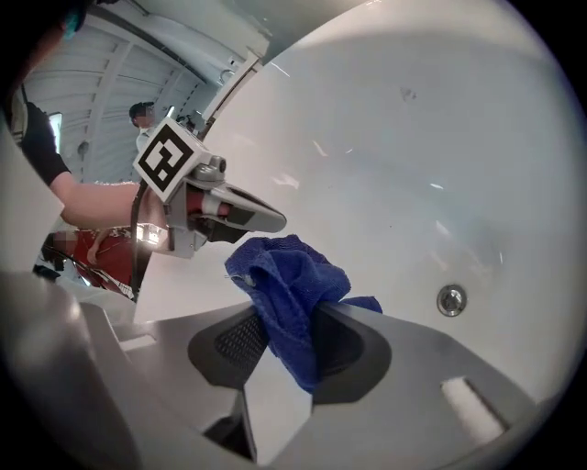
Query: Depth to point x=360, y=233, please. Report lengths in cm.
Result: approximately 40.2 cm
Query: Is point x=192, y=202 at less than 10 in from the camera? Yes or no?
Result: yes
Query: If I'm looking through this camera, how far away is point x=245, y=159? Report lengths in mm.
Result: approximately 609 mm
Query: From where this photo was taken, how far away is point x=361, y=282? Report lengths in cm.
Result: approximately 34.8 cm
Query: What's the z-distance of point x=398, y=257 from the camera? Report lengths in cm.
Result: approximately 30.3 cm
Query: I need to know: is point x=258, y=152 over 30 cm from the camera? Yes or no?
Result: yes
